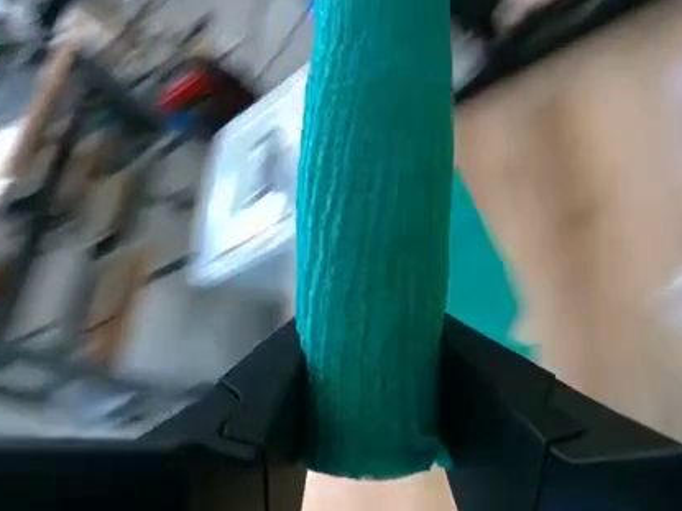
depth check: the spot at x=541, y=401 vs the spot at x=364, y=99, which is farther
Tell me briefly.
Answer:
Probably the spot at x=364, y=99.
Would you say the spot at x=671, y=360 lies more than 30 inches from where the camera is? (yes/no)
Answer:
No
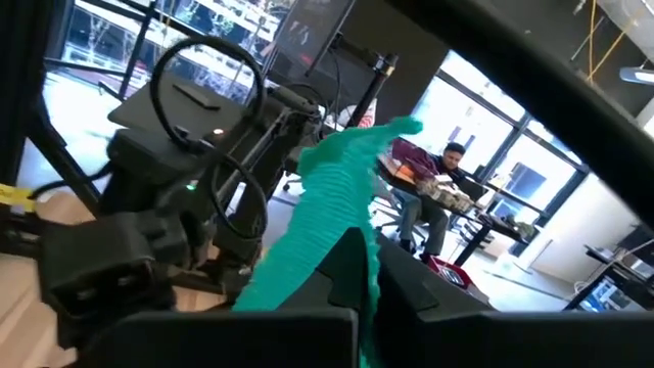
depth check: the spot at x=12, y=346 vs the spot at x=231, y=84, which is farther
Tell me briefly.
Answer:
Probably the spot at x=231, y=84.
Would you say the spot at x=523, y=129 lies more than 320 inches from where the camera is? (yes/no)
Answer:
No
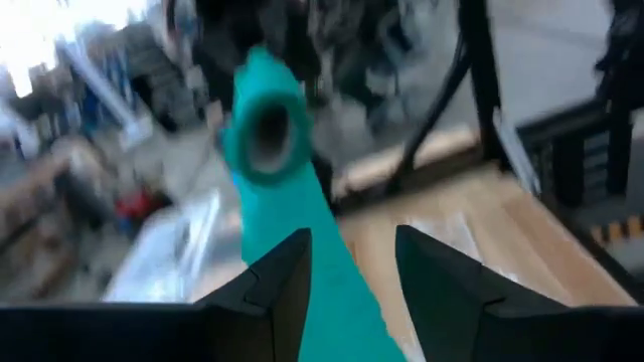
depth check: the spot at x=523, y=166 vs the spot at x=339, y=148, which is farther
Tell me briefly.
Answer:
Probably the spot at x=339, y=148.
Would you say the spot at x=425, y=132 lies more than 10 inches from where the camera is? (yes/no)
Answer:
Yes
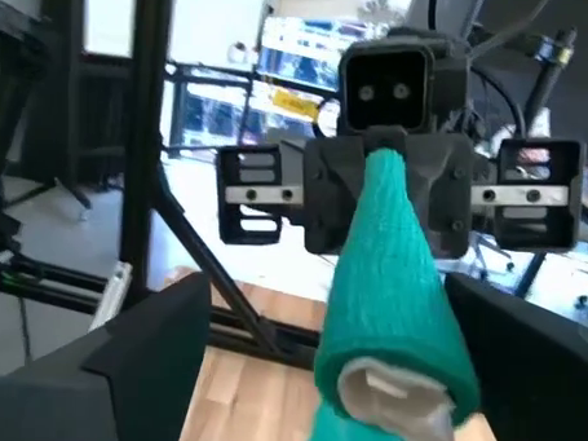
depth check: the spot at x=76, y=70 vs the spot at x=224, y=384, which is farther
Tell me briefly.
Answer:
Probably the spot at x=76, y=70.
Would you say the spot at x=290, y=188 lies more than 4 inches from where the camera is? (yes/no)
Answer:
Yes
